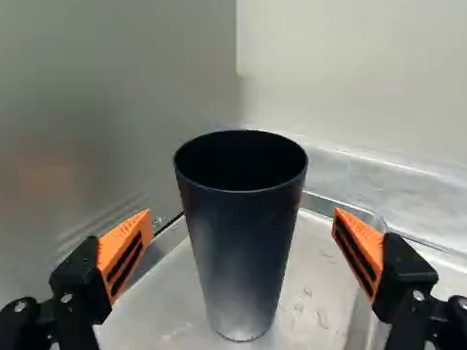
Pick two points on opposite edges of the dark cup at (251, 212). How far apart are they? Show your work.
Real size ≈ 16.1 cm
Edge pixels: (233, 130), (274, 313)
Apparent size = sqrt((274 - 233)^2 + (313 - 130)^2) = 188 px
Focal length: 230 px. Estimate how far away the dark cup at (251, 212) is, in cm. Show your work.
Depth = focal length * real size / apparent size = 230 * 16.1 / 188 = 19.7 cm
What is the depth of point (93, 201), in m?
0.196
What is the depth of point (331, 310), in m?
0.220
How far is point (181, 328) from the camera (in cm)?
20.7
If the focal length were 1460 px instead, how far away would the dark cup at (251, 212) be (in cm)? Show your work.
Depth = focal length * real size / apparent size = 1460 * 16.1 / 188 = 125.0 cm
